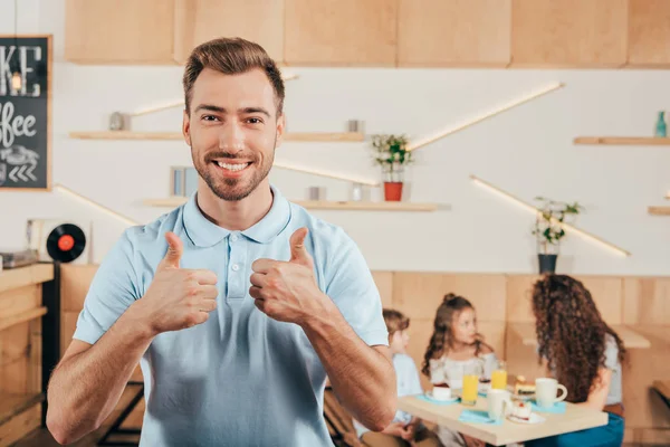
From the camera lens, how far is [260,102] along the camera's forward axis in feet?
4.28

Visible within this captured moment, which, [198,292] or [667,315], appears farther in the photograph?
[667,315]

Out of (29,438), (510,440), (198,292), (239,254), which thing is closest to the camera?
(198,292)

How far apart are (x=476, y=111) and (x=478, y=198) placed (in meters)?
0.52

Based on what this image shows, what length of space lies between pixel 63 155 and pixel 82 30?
81cm

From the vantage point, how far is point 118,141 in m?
4.65

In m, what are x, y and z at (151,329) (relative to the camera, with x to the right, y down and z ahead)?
(-0.28, 0.16, 1.15)

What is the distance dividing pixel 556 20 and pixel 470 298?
163 cm

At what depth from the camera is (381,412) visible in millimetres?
1298

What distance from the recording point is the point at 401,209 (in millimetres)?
4570

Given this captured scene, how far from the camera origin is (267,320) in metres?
1.31

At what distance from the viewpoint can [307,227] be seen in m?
1.36

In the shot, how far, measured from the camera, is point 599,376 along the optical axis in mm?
3371

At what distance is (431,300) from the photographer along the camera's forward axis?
436cm

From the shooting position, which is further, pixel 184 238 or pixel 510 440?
pixel 510 440

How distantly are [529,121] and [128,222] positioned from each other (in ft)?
8.21

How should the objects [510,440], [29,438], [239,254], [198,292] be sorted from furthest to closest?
1. [29,438]
2. [510,440]
3. [239,254]
4. [198,292]

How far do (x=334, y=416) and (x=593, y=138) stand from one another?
2.20 metres

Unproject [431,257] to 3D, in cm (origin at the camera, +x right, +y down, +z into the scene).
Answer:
(58, 21, 459)

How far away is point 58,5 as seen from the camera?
461cm

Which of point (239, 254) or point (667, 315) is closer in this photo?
point (239, 254)

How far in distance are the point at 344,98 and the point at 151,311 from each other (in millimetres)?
3555

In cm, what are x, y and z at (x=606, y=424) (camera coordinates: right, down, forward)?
(106, 78, 296)
